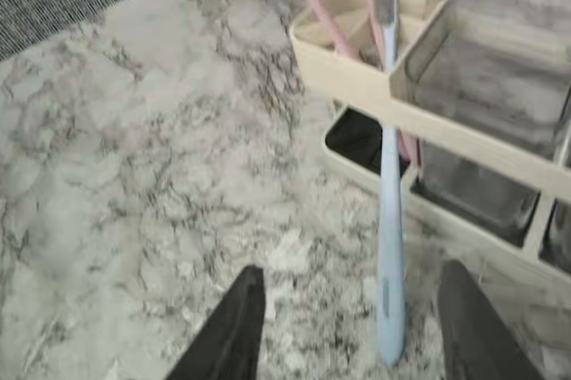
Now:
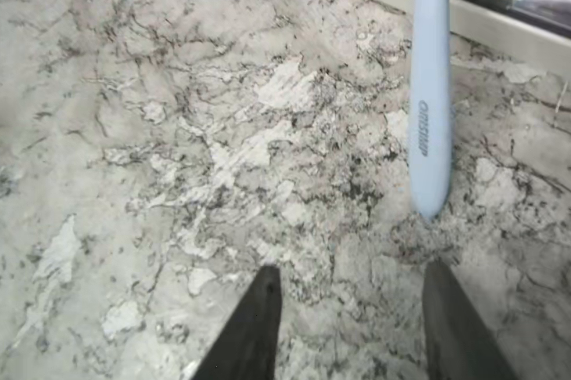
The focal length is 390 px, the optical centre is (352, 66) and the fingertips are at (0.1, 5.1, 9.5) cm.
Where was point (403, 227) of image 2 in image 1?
[372, 373]
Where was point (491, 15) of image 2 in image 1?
[432, 209]
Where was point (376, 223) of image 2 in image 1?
[353, 369]
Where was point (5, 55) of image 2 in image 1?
[62, 213]
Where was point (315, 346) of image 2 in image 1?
out of view
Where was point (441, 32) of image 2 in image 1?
[397, 228]
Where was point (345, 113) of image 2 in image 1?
[332, 277]
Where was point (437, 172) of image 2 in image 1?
[395, 332]
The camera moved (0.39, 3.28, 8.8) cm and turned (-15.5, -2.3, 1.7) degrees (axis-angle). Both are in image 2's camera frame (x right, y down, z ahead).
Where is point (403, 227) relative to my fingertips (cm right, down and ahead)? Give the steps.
Same point in image 1: (372, 373)
Lens distortion: small
With the camera's turn undone = (372, 373) rotated by (15.5, 2.3, -1.7) degrees = (390, 229)
Shift in x = 390 - 403 = -13 px
Pixels from centre = 390 - 352 = 38 px
Depth = (focal length * move right - pixels from centre * move ahead) / shift = (390 * 0.39 - 38 * 8.8) / (-13) = (152.1 - 334.4) / (-13) = -182.3 / (-13) = 14.0 cm
Right of the camera: about 1.8 cm
Down from the camera: about 5.4 cm
Offset = (right, down, depth) - fingertips = (1.8, 5.4, 14.0) - (0.1, 5.1, 9.5) = (1.7, 0.3, 4.5) cm
Between the fingers? no
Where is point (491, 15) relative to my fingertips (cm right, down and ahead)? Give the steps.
Same point in image 1: (432, 209)
Lens distortion: small, but non-square pixels can throw off triangulation
Depth by eye: about 15.6 cm
Right of the camera = (x - centre x) * depth / focal length = (491 - 352) * 15.6 / 390 = 5.6 cm
Down from the camera = (y - centre y) * depth / focal length = (15 - 66) * 15.6 / 390 = -2.0 cm
Offset = (right, down, depth) - fingertips = (5.6, -2.0, 15.6) - (0.1, 5.1, 9.5) = (5.5, -7.1, 6.1) cm
Between the fingers? no
